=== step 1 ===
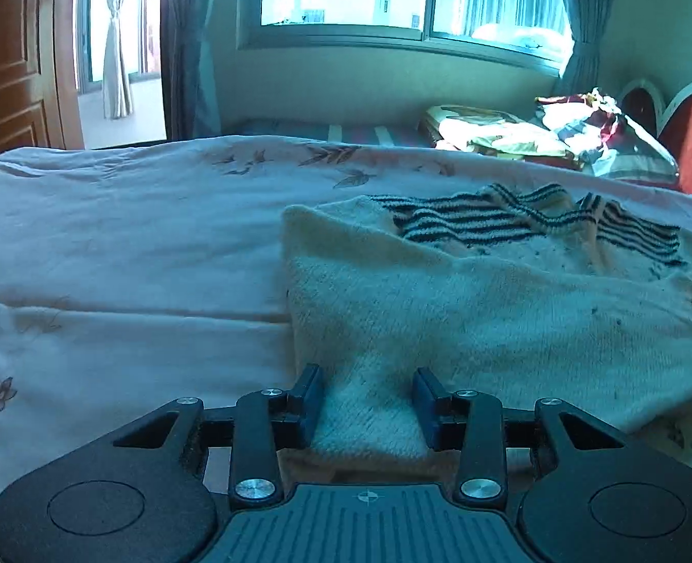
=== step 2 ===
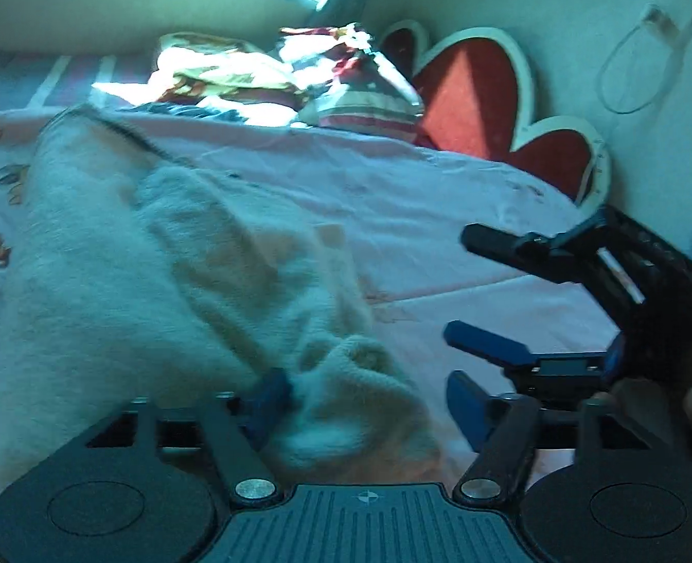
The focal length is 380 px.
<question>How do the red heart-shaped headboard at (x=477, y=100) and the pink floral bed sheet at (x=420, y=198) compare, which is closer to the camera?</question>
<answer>the pink floral bed sheet</answer>
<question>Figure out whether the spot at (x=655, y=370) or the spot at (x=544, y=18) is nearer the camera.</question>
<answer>the spot at (x=655, y=370)</answer>
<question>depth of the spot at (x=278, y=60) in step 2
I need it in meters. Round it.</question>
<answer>1.48 m</answer>
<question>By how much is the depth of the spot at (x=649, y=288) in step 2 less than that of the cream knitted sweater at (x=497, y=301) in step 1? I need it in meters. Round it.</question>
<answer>0.05 m</answer>
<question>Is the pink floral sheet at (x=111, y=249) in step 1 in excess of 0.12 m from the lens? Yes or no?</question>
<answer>yes</answer>
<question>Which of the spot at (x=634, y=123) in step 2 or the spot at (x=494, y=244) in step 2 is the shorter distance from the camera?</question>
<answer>the spot at (x=494, y=244) in step 2</answer>
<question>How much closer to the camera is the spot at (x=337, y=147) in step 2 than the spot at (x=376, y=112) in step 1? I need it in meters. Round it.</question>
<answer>1.23 m</answer>
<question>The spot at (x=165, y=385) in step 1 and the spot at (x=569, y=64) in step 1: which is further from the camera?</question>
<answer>the spot at (x=569, y=64) in step 1</answer>
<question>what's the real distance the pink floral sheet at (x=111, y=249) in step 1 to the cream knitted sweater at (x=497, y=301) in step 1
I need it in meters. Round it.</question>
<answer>0.26 m</answer>
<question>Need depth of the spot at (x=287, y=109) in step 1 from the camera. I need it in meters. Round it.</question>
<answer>1.70 m</answer>
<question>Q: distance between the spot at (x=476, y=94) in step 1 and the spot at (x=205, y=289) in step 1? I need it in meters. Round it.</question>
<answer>1.87 m</answer>
